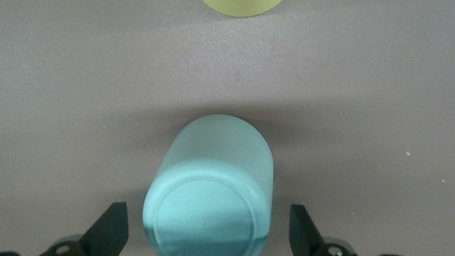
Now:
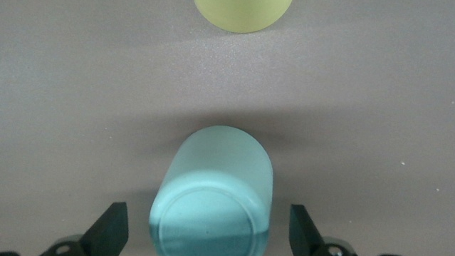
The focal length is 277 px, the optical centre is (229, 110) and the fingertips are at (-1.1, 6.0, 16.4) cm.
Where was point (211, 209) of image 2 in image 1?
[209, 200]
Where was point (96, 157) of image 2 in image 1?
[90, 149]
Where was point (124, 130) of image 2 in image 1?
[118, 119]
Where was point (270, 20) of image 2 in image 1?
[271, 3]
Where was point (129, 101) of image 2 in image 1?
[123, 89]
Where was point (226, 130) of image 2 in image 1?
[224, 118]
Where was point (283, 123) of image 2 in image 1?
[284, 112]
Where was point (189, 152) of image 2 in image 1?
[186, 140]
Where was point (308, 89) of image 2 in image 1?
[311, 76]
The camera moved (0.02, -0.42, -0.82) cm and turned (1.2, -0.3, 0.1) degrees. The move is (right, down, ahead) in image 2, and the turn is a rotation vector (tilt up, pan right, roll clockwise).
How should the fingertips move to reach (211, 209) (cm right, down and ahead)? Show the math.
In image 1: (209, 200)
Lens distortion: small
Corrected for the turn = (209, 200) rotated by (-1.2, 0.3, -0.1) degrees = (210, 206)
Parallax in y = 206 - 209 = -3 px, too small to triangulate
Estimated depth ≈ 12.1 cm
Right of the camera = (x - centre x) · depth / focal length = (211 - 229) · 12.1 / 277 = -0.8 cm
Down from the camera = (y - centre y) · depth / focal length = (209 - 110) · 12.1 / 277 = 4.3 cm
From the fingertips = (right, down, depth) - fingertips = (-0.8, 4.3, 12.1) - (-1.1, 6.0, 16.4) = (0.3, -1.7, -4.3) cm
Would closing now pinch that exact spot? no
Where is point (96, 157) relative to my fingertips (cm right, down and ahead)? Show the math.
In image 1: (90, 149)
Lens distortion: small
Corrected for the turn = (90, 149) rotated by (-1.2, 0.3, -0.1) degrees = (91, 155)
Parallax in x = 91 - 96 = -5 px, too small to triangulate
Estimated depth ≈ 21.0 cm
Right of the camera = (x - centre x) · depth / focal length = (96 - 229) · 21.0 / 277 = -10.1 cm
Down from the camera = (y - centre y) · depth / focal length = (157 - 110) · 21.0 / 277 = 3.6 cm
From the fingertips = (right, down, depth) - fingertips = (-10.1, 3.6, 21.0) - (-1.1, 6.0, 16.4) = (-9.0, -2.4, 4.6) cm
Would closing now pinch that exact spot? no
